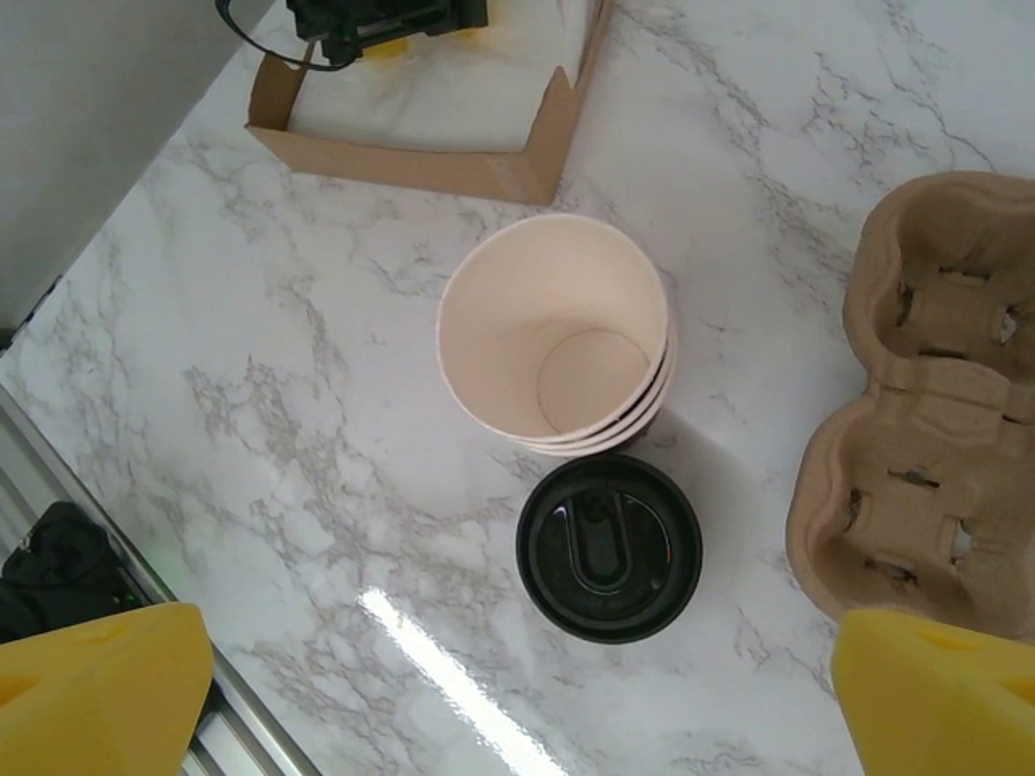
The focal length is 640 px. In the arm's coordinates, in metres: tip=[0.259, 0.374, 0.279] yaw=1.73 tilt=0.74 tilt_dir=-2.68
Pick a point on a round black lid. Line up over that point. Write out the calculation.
Round black lid: at (610, 548)
Going straight down, the gripper lands at: (643, 591)
Error right in the image ≈ -0.013 m
Error up in the image ≈ 0.019 m
Image right, in the arm's axes = (cos(yaw), sin(yaw)) = (cos(1.73), sin(1.73)) = (-0.159, 0.987)
Image up, in the arm's axes = (-sin(yaw), cos(yaw)) = (-0.987, -0.159)
Move = error right × image right + error up × image up = -0.013 × (-0.159, 0.987) + 0.019 × (-0.987, -0.159) = (-0.017, -0.016) m
Target = tip + move = (0.259, 0.374) + (-0.017, -0.016) = (0.242, 0.358) m
Distance to move = √((-0.017)² + (-0.016)²) = 0.023 m
Lined up already (within 0.02 m)? 0.023 ≥ 0.02, so no
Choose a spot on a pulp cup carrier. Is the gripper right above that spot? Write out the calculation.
Pulp cup carrier: at (938, 406)
Going straight down, the gripper lands at: (643, 591)
Error right in the image ≈ 0.130 m
Error up in the image ≈ 0.078 m
Image right, in the arm's axes = (cos(yaw), sin(yaw)) = (cos(1.73), sin(1.73)) = (-0.159, 0.987)
Image up, in the arm's axes = (-sin(yaw), cos(yaw)) = (-0.987, -0.159)
Move = error right × image right + error up × image up = 0.130 × (-0.159, 0.987) + 0.078 × (-0.987, -0.159) = (-0.098, 0.116) m
Target = tip + move = (0.259, 0.374) + (-0.098, 0.116) = (0.161, 0.490) m
Distance to move = √((-0.098)² + 0.116²) = 0.152 m
Lined up (within 0.02 m)? 0.152 ≥ 0.02, so no
